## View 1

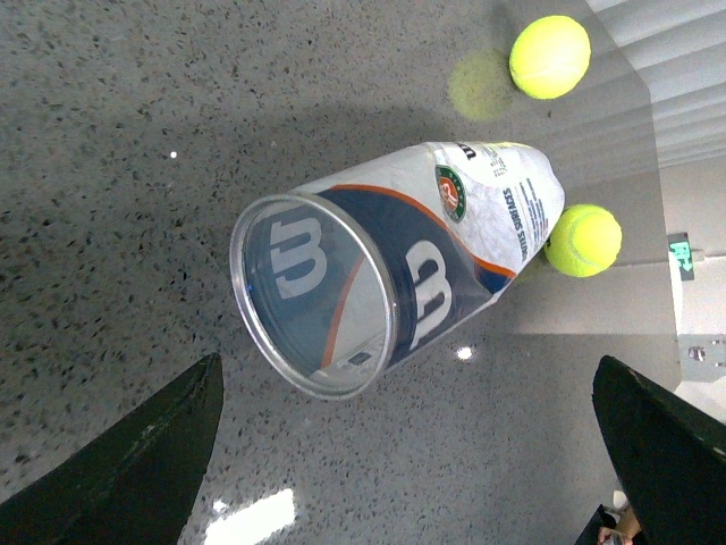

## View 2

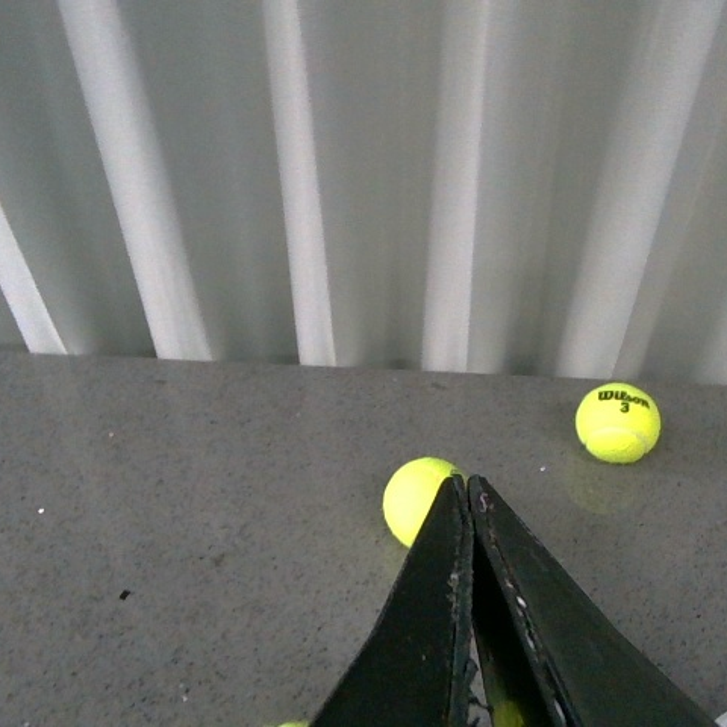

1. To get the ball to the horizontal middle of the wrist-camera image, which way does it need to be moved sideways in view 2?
left
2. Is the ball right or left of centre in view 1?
right
